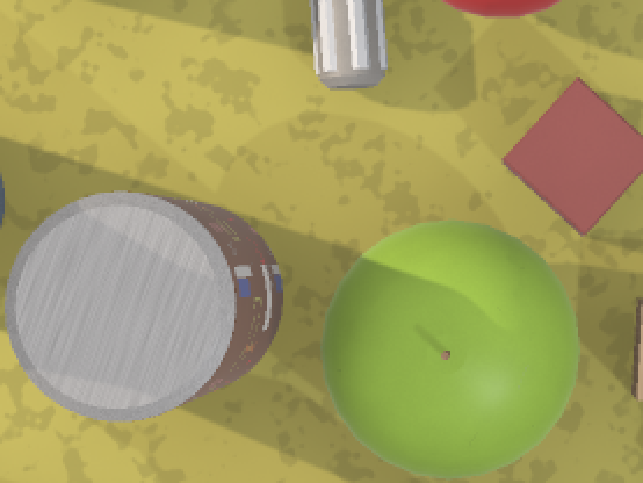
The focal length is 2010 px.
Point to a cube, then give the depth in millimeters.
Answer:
(581, 156), 657 millimeters

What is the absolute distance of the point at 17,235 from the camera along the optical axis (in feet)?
2.339

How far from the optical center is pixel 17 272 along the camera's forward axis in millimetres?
590

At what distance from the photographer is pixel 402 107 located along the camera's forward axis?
70.0cm

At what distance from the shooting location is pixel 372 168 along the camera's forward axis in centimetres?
70.1

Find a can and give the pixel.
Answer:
(140, 303)

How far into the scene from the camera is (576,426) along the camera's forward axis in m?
0.693
